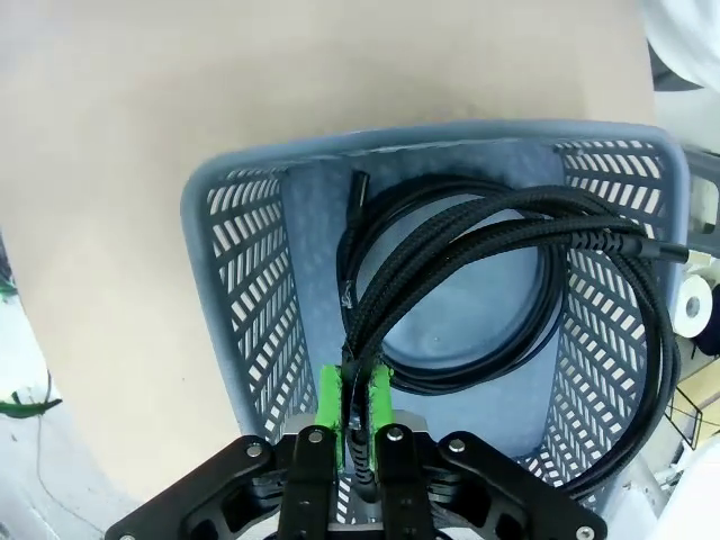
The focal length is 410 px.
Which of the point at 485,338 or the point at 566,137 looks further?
the point at 485,338

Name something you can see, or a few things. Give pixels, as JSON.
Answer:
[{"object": "braided cable", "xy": [473, 241]}]

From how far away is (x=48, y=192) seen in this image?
276 mm

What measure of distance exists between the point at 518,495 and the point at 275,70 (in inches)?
10.57

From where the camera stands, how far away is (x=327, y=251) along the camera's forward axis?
28.2cm

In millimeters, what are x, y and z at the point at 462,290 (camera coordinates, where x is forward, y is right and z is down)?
(289, 75, 9)

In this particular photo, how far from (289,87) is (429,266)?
187 millimetres

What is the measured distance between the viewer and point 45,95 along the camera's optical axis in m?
0.246

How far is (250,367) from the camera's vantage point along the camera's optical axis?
0.194 metres

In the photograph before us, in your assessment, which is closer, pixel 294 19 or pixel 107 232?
pixel 294 19

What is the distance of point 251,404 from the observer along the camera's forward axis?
0.623 feet

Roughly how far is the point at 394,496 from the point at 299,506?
0.069ft

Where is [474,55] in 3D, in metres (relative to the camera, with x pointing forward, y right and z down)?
(0.237, 0.077, -0.150)

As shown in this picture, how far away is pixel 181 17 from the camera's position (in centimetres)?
23.0

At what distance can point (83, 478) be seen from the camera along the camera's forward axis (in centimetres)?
167.3

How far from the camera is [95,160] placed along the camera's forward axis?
266mm

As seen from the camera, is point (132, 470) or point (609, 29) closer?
point (609, 29)

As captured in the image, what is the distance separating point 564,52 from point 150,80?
0.984ft
